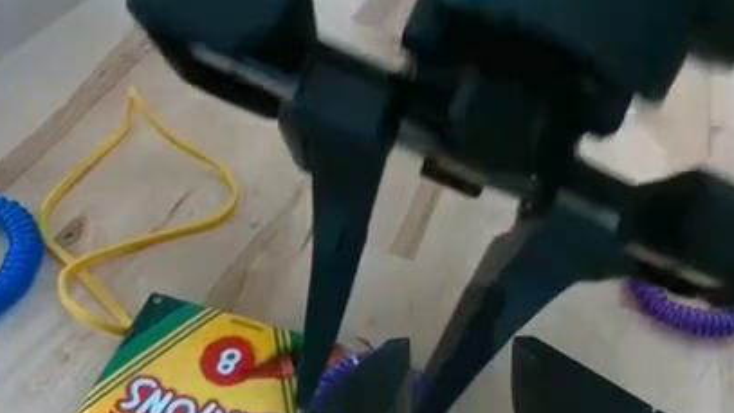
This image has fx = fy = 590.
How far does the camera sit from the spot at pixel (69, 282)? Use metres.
0.217 m
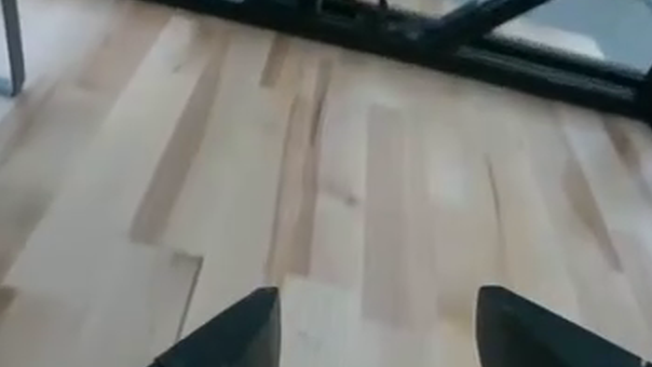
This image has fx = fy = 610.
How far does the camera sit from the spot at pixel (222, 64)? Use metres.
0.476 m
